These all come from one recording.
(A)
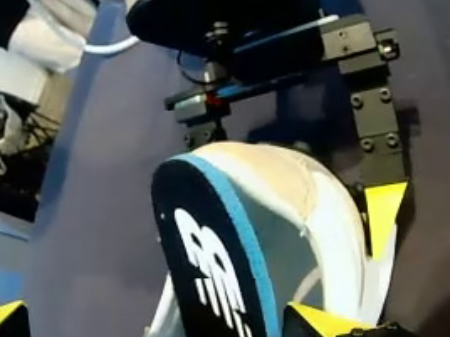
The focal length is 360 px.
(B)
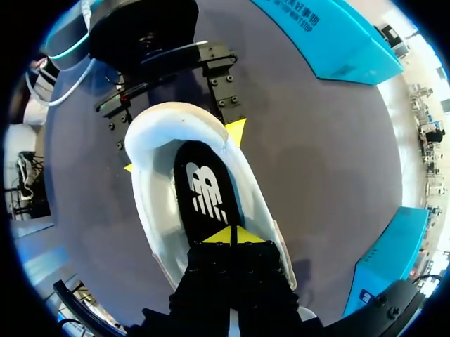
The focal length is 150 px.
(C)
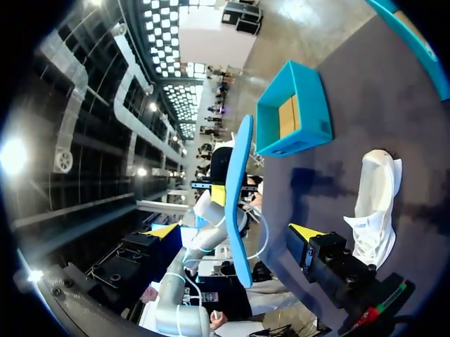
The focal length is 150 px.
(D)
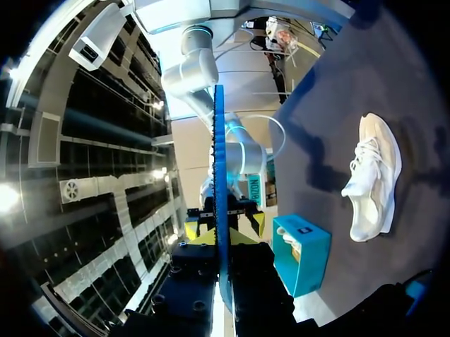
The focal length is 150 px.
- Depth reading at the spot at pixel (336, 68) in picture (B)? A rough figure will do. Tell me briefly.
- Close to 15cm.
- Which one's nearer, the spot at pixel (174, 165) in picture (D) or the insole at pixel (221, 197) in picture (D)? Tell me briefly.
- The insole at pixel (221, 197) in picture (D) is closer to the camera.
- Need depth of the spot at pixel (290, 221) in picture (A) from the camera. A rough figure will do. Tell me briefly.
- Its depth is about 12cm.
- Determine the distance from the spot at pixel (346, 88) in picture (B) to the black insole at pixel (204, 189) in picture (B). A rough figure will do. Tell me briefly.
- Looks like 34cm.
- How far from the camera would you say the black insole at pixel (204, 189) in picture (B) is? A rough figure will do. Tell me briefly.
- Depth: 12cm.
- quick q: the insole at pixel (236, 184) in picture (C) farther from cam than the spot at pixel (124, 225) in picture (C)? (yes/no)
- no
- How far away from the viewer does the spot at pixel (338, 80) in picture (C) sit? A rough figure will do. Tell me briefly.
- Around 34cm.
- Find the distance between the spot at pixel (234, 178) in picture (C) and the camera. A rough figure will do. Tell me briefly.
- Looks like 17cm.
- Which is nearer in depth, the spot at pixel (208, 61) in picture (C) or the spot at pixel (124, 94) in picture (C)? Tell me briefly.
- Looks like the spot at pixel (124, 94) in picture (C).
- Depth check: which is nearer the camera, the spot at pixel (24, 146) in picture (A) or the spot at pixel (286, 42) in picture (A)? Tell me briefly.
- Closer: the spot at pixel (286, 42) in picture (A)
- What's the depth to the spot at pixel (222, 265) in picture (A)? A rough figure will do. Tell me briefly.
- I'd say 11cm.
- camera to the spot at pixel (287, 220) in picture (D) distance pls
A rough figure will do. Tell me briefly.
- Approximately 69cm.
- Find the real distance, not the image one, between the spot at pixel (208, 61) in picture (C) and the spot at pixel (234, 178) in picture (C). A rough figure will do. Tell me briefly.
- Close to 672cm.
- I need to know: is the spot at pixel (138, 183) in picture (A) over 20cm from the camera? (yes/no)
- yes
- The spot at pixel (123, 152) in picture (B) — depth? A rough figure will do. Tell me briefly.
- Maybe 10cm.
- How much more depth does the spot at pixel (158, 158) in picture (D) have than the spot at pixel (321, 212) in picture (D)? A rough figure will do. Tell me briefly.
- About 599cm further away.
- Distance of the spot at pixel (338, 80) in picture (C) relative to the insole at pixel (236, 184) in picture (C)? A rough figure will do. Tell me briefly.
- The distance is about 50cm.
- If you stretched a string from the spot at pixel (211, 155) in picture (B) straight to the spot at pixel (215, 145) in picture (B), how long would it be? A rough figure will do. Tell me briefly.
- That's roughly 4cm.
